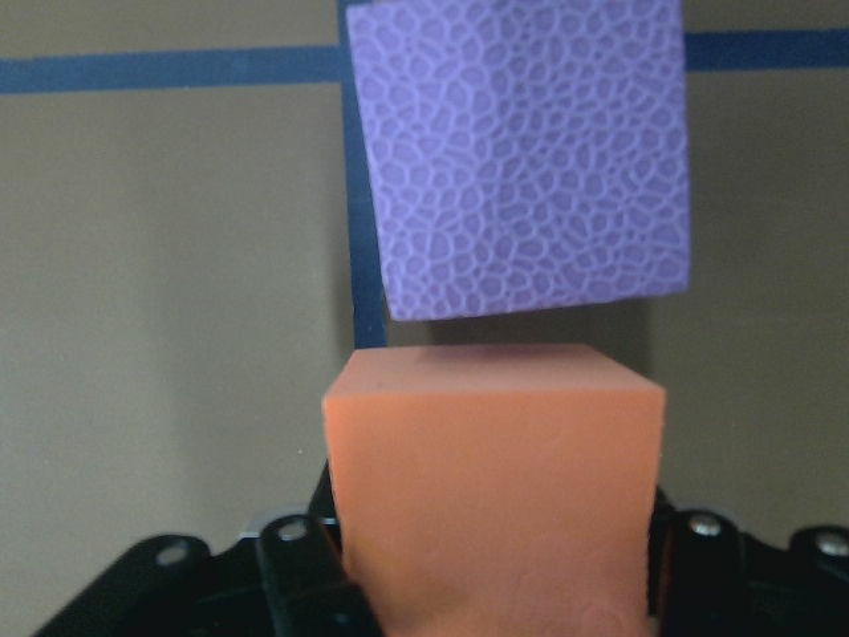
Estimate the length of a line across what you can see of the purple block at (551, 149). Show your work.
Physical size ≈ 5.7 cm
Edge pixels: (368, 163), (686, 139)
Size in the image = √((686 - 368)² + (163 - 139)²) = 319 px
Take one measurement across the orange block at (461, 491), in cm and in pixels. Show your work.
Physical size ≈ 5.9 cm
Edge pixels: (334, 491), (653, 491)
Size in the image = 653 - 334 = 319 px
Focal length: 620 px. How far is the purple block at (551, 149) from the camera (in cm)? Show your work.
Distance from the camera = focal length × physical size / size in the image = 620 × 5.7 / 319 = 11.1 cm
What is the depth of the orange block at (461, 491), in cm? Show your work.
Distance from the camera = focal length × physical size / size in the image = 620 × 5.9 / 319 = 11.5 cm
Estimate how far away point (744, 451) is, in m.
0.192
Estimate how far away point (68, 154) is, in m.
0.182
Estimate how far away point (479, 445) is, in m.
0.113
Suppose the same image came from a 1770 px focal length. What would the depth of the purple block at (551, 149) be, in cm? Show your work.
Distance from the camera = focal length × physical size / size in the image = 1770 × 5.7 / 319 = 31.6 cm
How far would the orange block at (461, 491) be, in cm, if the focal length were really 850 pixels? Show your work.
Distance from the camera = focal length × physical size / size in the image = 850 × 5.9 / 319 = 15.7 cm
